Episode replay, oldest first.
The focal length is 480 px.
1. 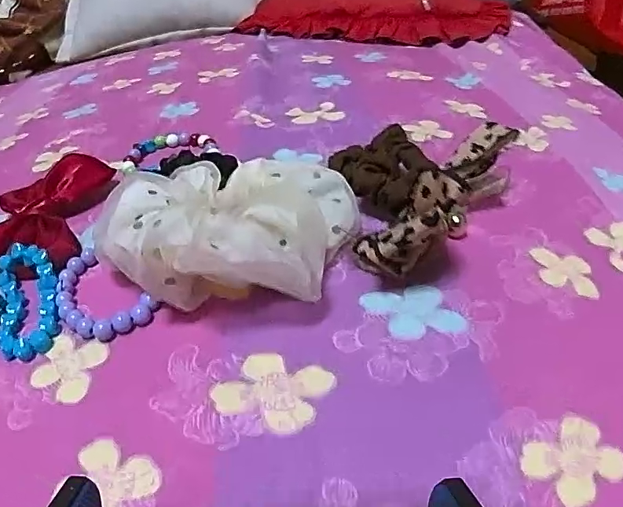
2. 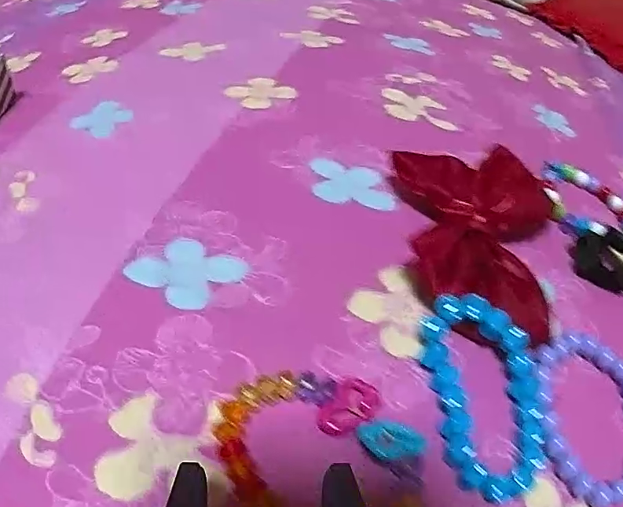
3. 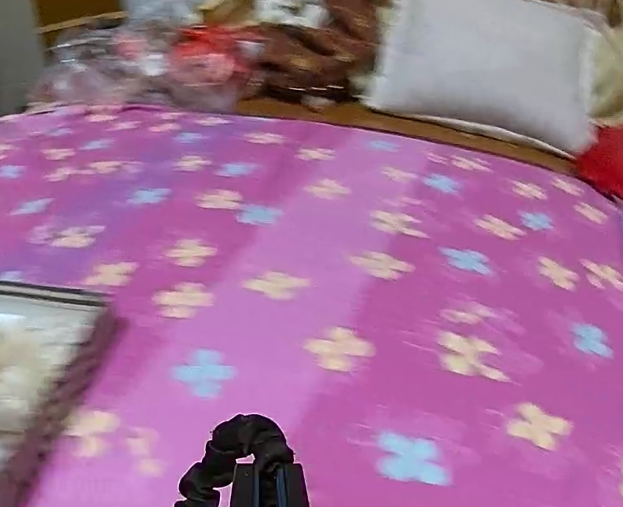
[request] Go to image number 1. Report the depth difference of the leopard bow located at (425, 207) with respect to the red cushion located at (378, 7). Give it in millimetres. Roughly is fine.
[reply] -384 millimetres.
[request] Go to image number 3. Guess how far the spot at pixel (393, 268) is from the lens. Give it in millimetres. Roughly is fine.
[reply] 403 millimetres.
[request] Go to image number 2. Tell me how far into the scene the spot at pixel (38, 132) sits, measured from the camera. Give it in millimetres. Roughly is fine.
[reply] 243 millimetres.
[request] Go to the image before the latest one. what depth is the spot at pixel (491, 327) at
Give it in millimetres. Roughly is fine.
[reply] 163 millimetres.
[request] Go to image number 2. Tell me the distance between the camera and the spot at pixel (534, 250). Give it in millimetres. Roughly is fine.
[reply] 214 millimetres.
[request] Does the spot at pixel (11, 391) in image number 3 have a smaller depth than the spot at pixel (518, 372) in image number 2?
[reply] No.
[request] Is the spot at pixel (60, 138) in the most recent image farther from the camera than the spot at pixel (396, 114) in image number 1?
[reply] Yes.
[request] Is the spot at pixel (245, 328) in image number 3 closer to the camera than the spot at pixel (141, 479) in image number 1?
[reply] No.
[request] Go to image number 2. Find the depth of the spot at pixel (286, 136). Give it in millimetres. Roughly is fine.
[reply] 250 millimetres.
